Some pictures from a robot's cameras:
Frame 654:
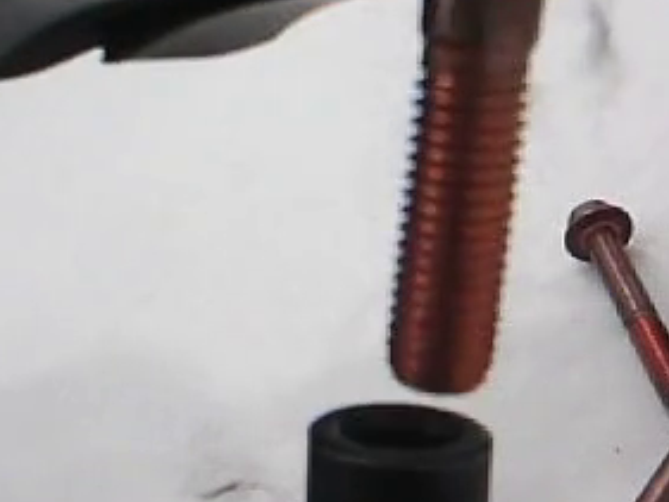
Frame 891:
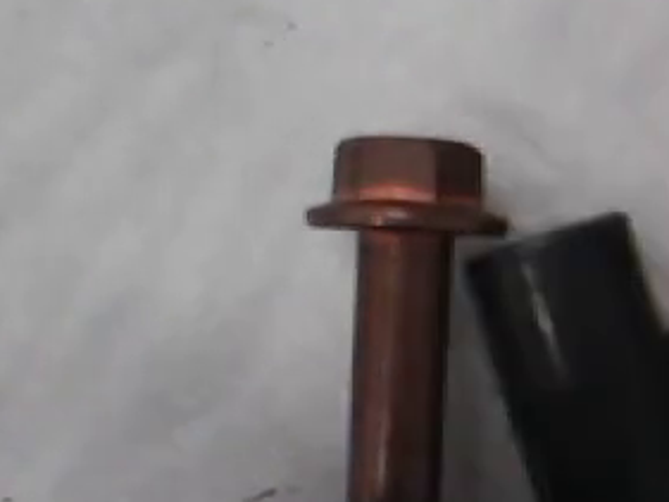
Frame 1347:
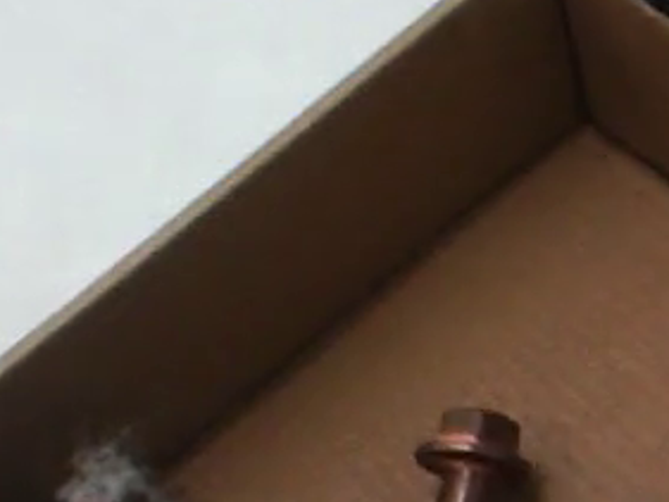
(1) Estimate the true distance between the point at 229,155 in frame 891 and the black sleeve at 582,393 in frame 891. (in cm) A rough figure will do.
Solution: 5
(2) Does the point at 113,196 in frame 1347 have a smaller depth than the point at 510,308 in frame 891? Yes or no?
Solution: no
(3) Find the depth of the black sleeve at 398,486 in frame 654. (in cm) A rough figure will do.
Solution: 11
